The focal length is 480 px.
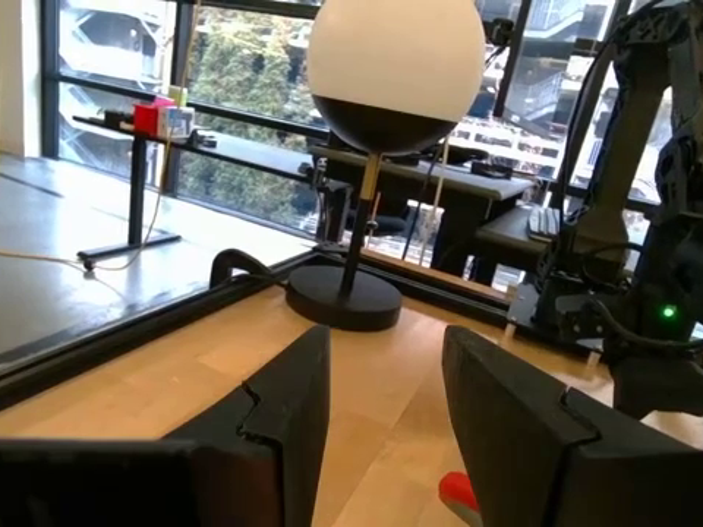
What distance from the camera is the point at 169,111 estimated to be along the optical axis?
213.0 centimetres

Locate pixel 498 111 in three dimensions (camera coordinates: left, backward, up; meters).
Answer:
(-0.255, -0.834, 0.263)

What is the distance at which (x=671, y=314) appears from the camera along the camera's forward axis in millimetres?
409

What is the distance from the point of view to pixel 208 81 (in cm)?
353.4

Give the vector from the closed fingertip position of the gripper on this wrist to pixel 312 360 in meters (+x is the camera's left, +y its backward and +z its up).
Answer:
(0.013, 0.024, 0.003)

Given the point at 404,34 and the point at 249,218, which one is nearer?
the point at 404,34

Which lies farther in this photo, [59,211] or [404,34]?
[59,211]

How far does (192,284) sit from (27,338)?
2.863ft

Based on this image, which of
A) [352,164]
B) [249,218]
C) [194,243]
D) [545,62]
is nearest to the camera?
[545,62]

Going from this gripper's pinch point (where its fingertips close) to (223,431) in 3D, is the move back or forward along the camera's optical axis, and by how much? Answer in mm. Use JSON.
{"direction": "back", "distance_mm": 49}

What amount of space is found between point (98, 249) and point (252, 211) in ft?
4.05

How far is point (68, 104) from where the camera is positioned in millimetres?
3938

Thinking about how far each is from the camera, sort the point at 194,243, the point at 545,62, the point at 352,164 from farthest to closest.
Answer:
1. the point at 194,243
2. the point at 352,164
3. the point at 545,62

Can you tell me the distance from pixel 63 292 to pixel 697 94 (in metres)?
2.38

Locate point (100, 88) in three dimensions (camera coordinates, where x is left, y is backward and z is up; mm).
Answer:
(2072, -3806, 1441)

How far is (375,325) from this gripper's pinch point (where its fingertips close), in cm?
46.3

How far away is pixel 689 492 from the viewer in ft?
0.14

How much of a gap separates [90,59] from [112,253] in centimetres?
214.6

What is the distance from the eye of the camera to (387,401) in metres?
0.44

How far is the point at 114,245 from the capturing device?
9.047 ft

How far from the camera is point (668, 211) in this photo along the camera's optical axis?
0.41 metres

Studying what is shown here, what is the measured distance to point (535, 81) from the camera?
35.58 inches

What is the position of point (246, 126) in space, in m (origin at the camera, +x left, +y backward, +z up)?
(0.786, -3.511, 1.020)

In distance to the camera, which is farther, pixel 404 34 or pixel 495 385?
pixel 404 34

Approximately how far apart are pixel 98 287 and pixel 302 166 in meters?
1.16

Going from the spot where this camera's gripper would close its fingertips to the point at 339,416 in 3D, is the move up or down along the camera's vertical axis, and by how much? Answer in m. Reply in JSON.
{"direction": "down", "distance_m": 0.110}

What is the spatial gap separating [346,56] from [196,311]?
1.006 feet
